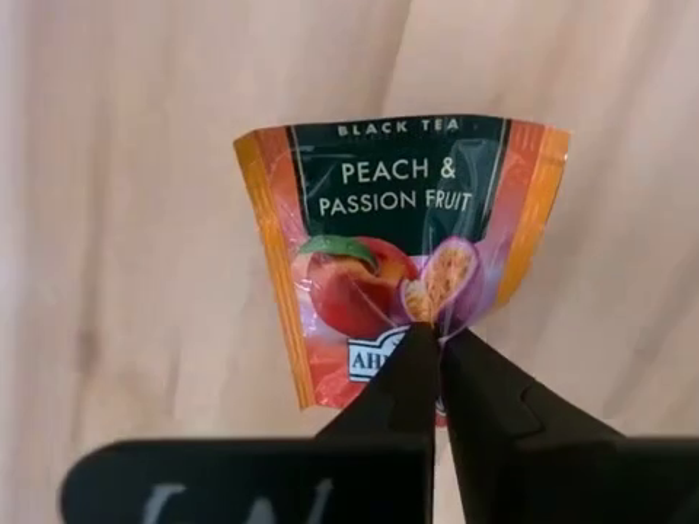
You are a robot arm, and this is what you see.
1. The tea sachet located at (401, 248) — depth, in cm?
approx. 10 cm
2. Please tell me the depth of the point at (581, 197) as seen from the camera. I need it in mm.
approx. 112 mm
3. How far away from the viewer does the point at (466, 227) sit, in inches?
approx. 4 in
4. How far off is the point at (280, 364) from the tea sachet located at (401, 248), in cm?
approx. 6 cm
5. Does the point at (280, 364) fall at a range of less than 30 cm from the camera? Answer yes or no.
yes
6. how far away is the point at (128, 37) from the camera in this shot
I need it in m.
approx. 0.12 m
